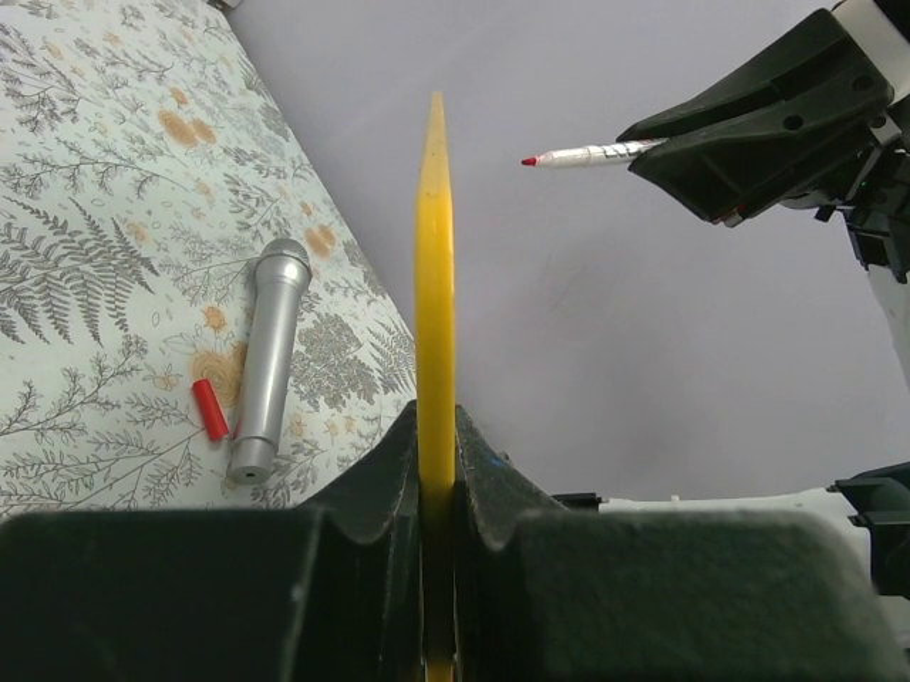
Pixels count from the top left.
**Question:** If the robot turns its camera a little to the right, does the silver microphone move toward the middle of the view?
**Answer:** no

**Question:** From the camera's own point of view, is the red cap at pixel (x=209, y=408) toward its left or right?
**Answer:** left

